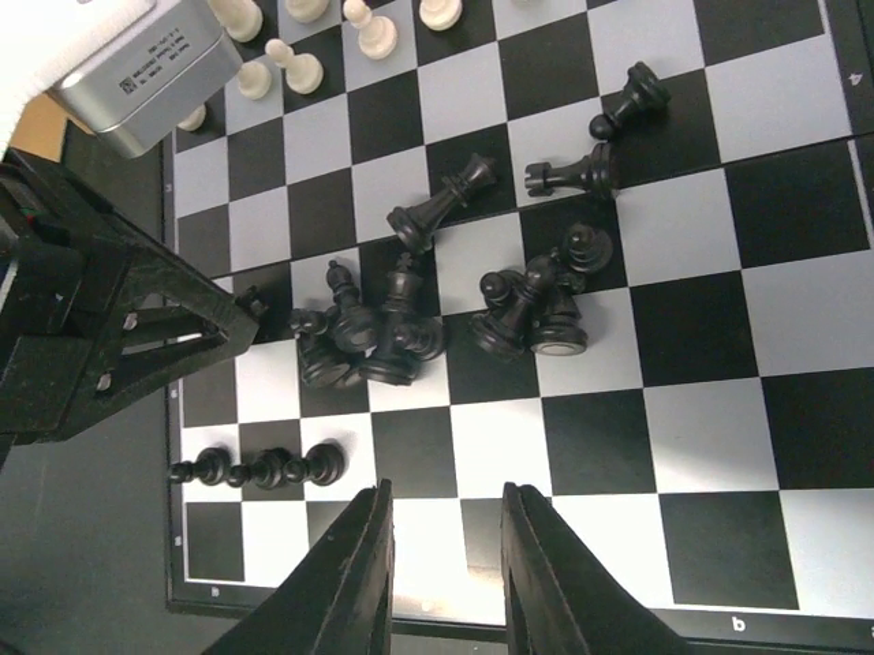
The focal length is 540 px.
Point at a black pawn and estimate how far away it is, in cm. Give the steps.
Position in the image: (414, 224)
Edge pixels: (400, 237), (494, 172)
Span in pixels = sqrt((494 - 400)**2 + (237 - 172)**2) = 114 px
Physical span ~ 3.8 cm
Depth = focal length * physical span / span in pixels = 540 * 3.8 / 114 = 18.0 cm
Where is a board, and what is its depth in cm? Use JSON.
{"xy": [702, 446], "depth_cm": 15.5}
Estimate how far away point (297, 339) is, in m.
0.213
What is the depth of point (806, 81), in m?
0.153
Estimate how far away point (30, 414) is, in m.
0.134
